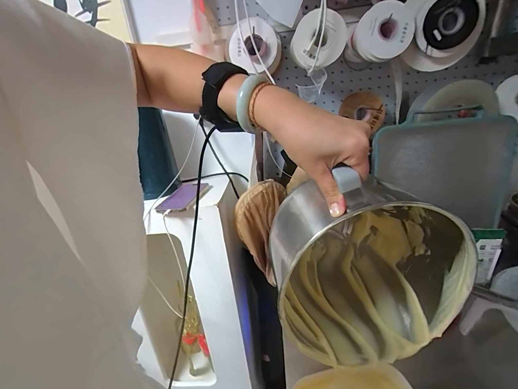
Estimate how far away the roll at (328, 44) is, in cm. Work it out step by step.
Opposite edges: (318, 8), (318, 67)
True size ≈ 12.2 cm
Size in pixels = 67 − 8 = 59 px
Focal length ≈ 260 px
Distance = focal length × true size / size in pixels = 260 × 12.2 / 59 = 53.8 cm
